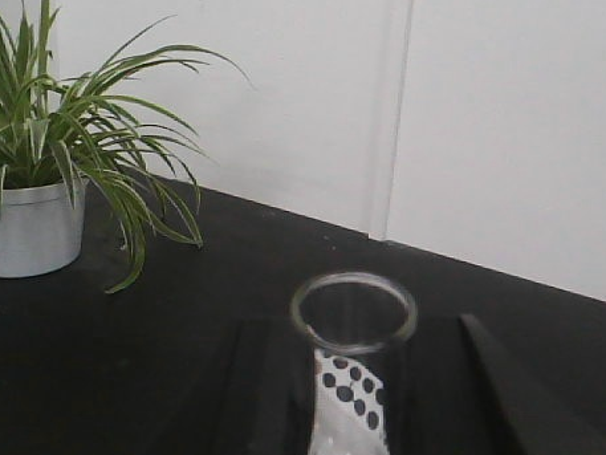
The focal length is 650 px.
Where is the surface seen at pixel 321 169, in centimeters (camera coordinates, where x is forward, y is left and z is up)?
(109.6, -3.1, 9.8)

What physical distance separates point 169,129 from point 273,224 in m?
0.238

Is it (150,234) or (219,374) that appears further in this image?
(150,234)

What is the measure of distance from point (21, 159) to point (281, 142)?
0.432 m

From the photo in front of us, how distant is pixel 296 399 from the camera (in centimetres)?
9.5

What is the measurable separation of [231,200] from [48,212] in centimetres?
38.1

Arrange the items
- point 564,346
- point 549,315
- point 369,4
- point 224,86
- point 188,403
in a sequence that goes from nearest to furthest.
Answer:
point 188,403 → point 564,346 → point 549,315 → point 369,4 → point 224,86

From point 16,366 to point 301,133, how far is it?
1.863ft

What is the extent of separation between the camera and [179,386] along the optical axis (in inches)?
27.33

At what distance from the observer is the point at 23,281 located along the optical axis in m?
0.867

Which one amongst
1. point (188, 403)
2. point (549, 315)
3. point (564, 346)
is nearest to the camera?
point (188, 403)

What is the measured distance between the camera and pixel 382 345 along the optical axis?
0.101 metres

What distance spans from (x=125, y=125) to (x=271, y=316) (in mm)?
294

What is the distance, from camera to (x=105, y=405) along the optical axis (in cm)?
66.2

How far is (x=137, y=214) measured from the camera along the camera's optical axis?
90.5 centimetres

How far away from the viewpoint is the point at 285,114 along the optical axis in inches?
43.17

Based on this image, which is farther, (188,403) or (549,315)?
(549,315)

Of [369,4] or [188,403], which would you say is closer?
[188,403]

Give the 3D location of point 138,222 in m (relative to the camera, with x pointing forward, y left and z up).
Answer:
(0.898, 0.220, 0.008)

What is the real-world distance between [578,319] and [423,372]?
0.860m

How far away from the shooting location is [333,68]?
102.4 centimetres

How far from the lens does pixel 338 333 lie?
10.8cm

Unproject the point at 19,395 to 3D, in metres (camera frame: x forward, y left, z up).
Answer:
(0.665, 0.271, -0.161)
